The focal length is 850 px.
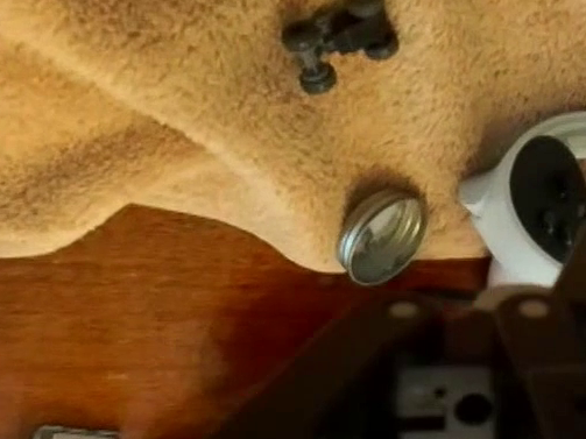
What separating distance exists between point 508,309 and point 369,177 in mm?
230

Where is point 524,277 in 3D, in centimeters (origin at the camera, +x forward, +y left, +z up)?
(32.9, -9.1, -2.3)

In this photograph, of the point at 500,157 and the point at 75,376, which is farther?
the point at 75,376

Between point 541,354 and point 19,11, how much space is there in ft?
0.702

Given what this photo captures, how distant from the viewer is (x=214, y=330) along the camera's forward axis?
0.413 m

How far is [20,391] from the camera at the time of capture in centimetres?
42.3

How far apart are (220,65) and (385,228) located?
11.1cm

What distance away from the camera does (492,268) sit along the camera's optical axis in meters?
0.395

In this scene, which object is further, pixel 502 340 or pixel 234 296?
pixel 234 296

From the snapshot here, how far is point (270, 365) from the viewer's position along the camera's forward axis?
1.431ft

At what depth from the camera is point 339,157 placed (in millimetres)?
340

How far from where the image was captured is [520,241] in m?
0.329

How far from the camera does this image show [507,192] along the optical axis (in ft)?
1.087

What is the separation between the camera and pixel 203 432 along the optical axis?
46.5cm

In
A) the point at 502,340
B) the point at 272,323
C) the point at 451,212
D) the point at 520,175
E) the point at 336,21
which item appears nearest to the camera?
the point at 502,340

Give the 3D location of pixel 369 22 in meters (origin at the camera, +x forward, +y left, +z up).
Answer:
(0.301, -0.027, 0.070)

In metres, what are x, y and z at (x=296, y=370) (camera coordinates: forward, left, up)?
(0.113, -0.001, -0.019)

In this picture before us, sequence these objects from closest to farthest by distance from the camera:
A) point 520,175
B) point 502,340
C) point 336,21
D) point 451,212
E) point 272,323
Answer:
point 502,340 < point 336,21 < point 520,175 < point 451,212 < point 272,323

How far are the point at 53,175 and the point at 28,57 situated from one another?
53mm

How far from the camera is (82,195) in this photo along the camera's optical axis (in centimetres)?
33.1

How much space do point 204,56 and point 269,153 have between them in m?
0.049

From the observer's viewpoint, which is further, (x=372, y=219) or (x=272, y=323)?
(x=272, y=323)

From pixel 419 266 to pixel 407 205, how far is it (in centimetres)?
5.5
